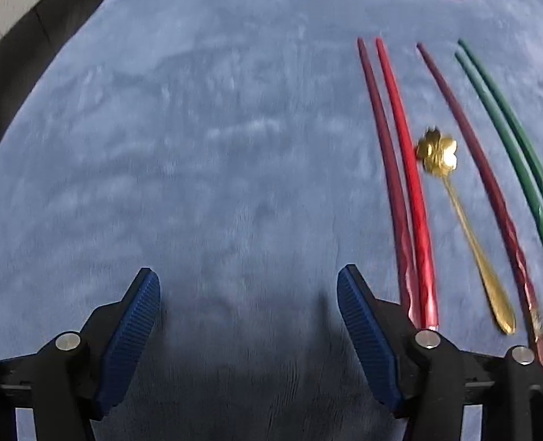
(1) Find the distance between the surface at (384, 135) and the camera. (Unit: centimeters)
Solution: 19.1 cm.
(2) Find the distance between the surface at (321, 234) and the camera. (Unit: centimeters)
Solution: 16.7 cm.
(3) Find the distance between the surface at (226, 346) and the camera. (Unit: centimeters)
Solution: 14.4 cm.
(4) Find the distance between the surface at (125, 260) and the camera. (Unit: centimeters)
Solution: 15.9 cm.
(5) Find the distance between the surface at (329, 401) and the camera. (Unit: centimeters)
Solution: 13.4 cm.
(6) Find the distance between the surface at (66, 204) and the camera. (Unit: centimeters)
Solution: 17.1 cm.
